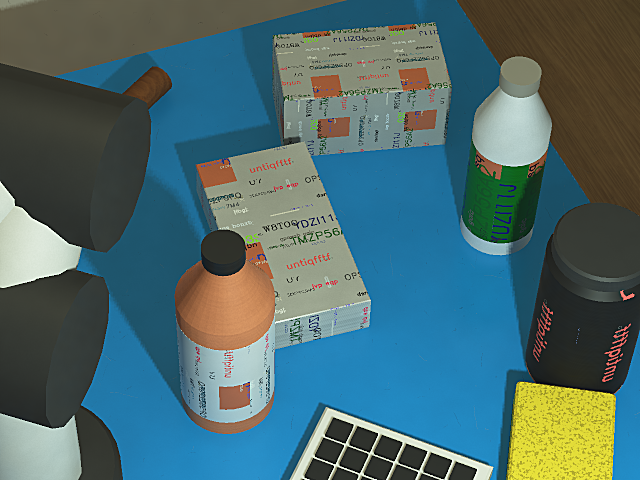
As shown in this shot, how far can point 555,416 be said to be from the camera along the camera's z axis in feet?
4.074

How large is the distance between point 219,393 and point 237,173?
0.742 ft

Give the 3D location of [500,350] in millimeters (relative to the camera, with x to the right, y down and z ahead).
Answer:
(138, 85, 1314)

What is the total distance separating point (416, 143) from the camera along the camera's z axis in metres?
1.444

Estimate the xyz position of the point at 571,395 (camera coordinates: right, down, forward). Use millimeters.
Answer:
(184, 114, 1254)

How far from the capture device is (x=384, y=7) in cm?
155.7

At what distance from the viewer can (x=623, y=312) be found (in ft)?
3.920

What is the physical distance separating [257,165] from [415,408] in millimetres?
245

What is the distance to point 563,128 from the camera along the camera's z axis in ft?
8.737

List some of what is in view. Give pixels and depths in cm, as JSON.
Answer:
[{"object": "box", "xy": [288, 239], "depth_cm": 133.5}, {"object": "bottle", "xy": [226, 337], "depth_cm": 116.9}]

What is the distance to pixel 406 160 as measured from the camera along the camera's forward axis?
143.8 cm

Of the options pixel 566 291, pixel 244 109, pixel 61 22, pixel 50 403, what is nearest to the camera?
pixel 50 403

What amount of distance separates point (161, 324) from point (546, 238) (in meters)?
0.319

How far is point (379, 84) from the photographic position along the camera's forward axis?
54.97 inches

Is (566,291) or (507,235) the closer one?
(566,291)

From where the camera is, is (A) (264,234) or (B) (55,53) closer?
(A) (264,234)

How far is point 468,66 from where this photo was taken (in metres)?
1.511

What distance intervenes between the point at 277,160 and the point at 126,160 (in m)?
0.341
